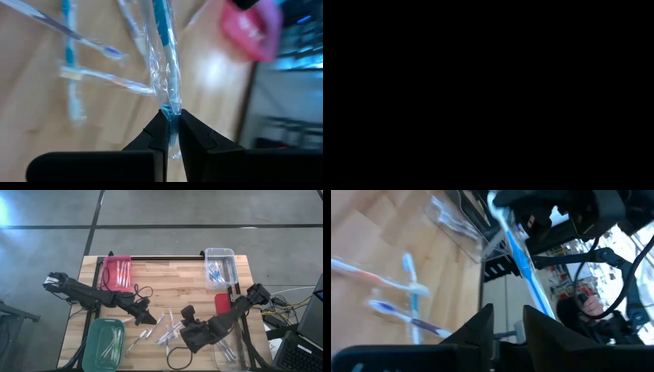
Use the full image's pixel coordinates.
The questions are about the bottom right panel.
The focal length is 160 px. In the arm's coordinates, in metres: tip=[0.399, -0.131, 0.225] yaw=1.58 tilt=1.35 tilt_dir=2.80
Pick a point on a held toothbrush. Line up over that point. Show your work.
Held toothbrush: pixel (525, 266)
Where the gripper would land: (349, 370)
Offset right in the image ≈ 0.031 m
Offset up in the image ≈ 0.075 m
Image right, in the arm's axes = (cos(yaw), sin(yaw)) = (cos(1.58), sin(1.58)) = (-0.009, 1.000)
Image up, in the arm's axes = (-sin(yaw), cos(yaw)) = (-1.000, -0.009)
Move = offset right × image right + offset up × image up = 0.031 × (-0.009, 1.000) + 0.075 × (-1.000, -0.009) = (-0.075, 0.030) m
Goal = tip + move = (0.399, -0.131) + (-0.075, 0.030) = (0.324, -0.101) m
Distance to move = √((-0.075)² + 0.030²) = 0.081 m
Lined up before the move (within 0.02 m)? 0.081 ≥ 0.02, so no
